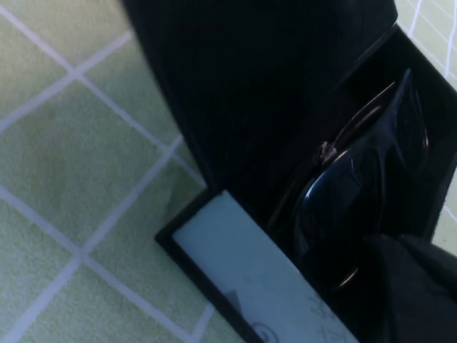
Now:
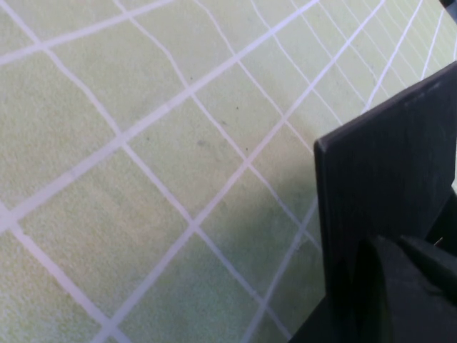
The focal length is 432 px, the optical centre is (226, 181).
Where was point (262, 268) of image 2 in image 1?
[169, 119]
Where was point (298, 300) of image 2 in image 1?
hidden
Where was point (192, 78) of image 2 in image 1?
out of view
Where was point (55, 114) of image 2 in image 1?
out of view
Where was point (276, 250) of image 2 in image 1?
hidden
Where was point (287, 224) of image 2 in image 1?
hidden
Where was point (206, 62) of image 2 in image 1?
out of view
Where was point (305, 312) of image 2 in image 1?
hidden
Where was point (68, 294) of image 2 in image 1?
out of view
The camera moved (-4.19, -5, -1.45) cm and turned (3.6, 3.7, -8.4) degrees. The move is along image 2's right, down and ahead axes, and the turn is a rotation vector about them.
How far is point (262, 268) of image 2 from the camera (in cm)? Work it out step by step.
Match in image 1: (169, 119)
Lens distortion: small
With the camera's turn undone = (169, 119) rotated by (-3.6, -3.7, 8.4) degrees = (149, 136)
Shift in y = 136 - 268 = -132 px
Pixels from centre = 136 - 181 = -45 px
Depth = (focal length · move down - pixels from centre · move ahead) / shift = (432 · (-5) - (-45) · (-1.45)) / (-132) = (-2160 - 65.25) / (-132) = -2225.25 / (-132) = 16.9 cm
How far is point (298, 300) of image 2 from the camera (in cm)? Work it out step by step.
Match in image 1: hidden, so can't triangulate
Depth by eye ≈ 17.6 cm
